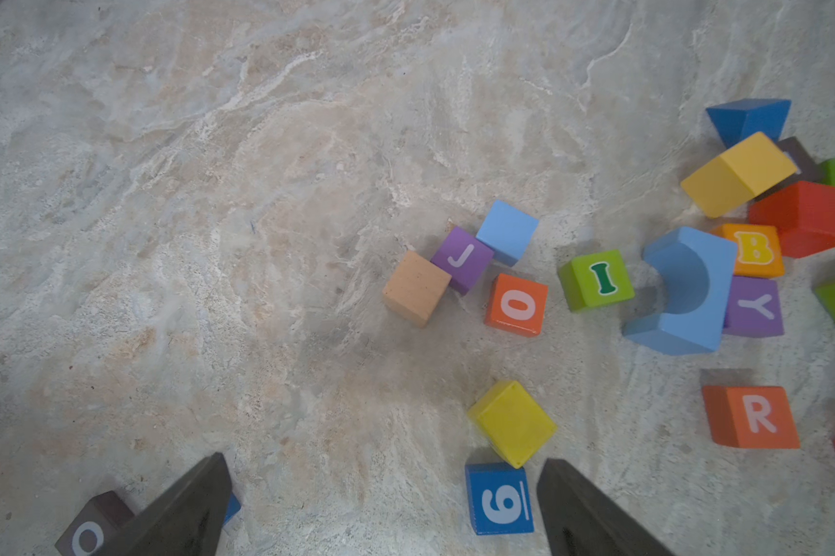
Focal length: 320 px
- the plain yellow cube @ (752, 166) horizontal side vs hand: right
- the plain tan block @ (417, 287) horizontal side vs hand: right
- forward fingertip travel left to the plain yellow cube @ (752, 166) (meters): 0.14
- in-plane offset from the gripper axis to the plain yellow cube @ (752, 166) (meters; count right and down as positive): (0.22, -0.06)
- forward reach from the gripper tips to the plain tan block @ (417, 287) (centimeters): 11
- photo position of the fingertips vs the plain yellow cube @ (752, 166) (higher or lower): lower
